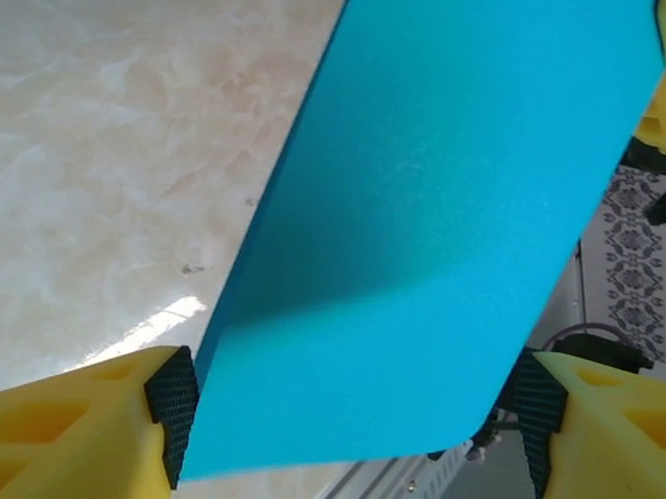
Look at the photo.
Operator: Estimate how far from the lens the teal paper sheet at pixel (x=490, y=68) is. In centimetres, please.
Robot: 10.0
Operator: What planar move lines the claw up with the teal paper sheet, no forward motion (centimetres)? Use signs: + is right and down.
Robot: (2.5, -4.8)
